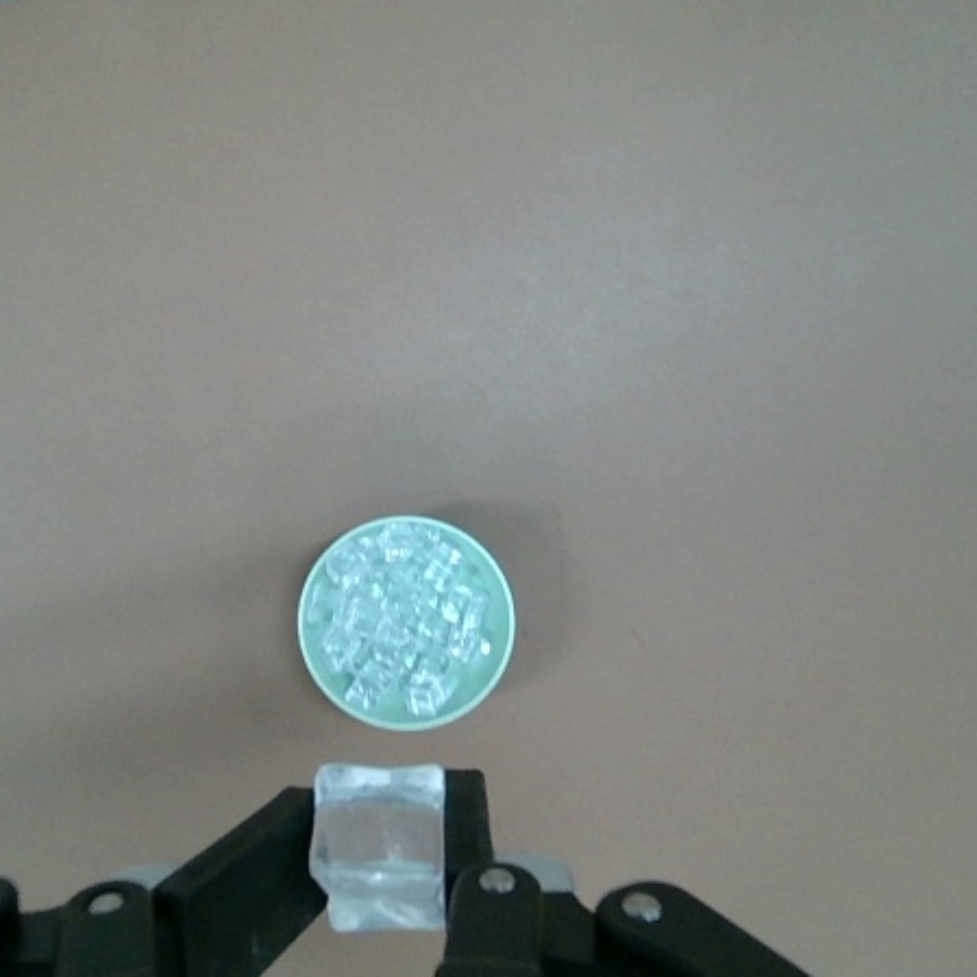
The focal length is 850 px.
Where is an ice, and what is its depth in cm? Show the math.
Pixel: (379, 819)
Opposite edges: (376, 769), (376, 930)
Apparent size = 930 − 769 = 161 px
Physical size ≈ 2.5 cm
Distance from the camera = focal length × physical size / apparent size = 850 × 2.5 / 161 = 13.2 cm
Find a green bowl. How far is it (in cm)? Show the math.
Pixel: (481, 677)
Opposite edges: (299, 623), (514, 623)
Apparent size = 514 − 299 = 215 px
Physical size ≈ 13.5 cm
Distance from the camera = focal length × physical size / apparent size = 850 × 13.5 / 215 = 53.4 cm
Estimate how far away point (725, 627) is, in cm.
57.2
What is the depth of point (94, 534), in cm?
56.9
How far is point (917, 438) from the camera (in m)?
0.559
